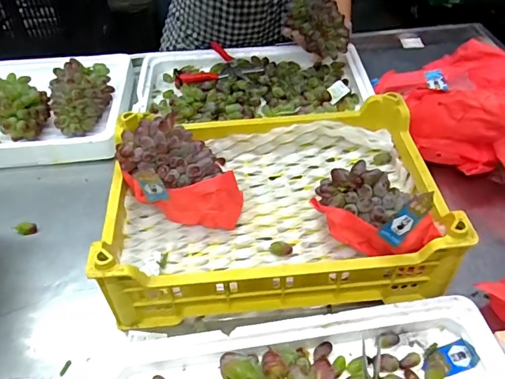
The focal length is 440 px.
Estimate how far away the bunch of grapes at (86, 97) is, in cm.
84.8
